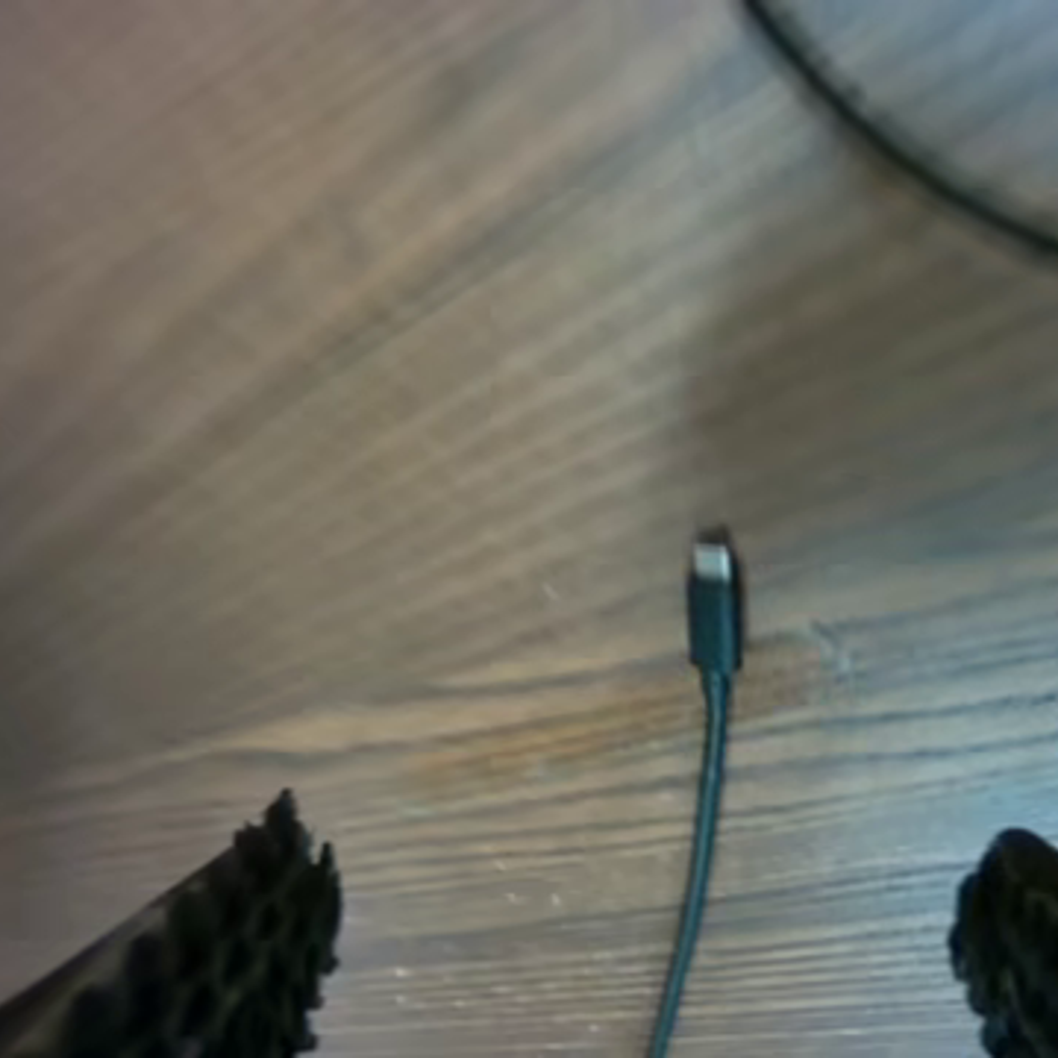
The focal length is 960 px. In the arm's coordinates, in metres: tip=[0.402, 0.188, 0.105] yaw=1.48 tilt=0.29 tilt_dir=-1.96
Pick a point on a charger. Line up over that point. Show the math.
Charger: at (715, 606)
Where the gripper would land: (820, 523)
Error right in the image ≈ -0.020 m
Error up in the image ≈ -0.019 m
Image right, in the arm's axes = (cos(yaw), sin(yaw)) = (cos(1.48), sin(1.48)) = (0.091, 0.996)
Image up, in the arm's axes = (-sin(yaw), cos(yaw)) = (-0.996, 0.091)
Move = error right × image right + error up × image up = -0.020 × (0.091, 0.996) + (-0.019) × (-0.996, 0.091) = (0.017, -0.022) m
Goal = tip + move = (0.402, 0.188) + (0.017, -0.022) = (0.419, 0.166) m
Length of the move = √(0.017² + (-0.022)²) = 0.028 m
Lined up before moving (within 0.02 m)? 0.028 ≥ 0.02, so no
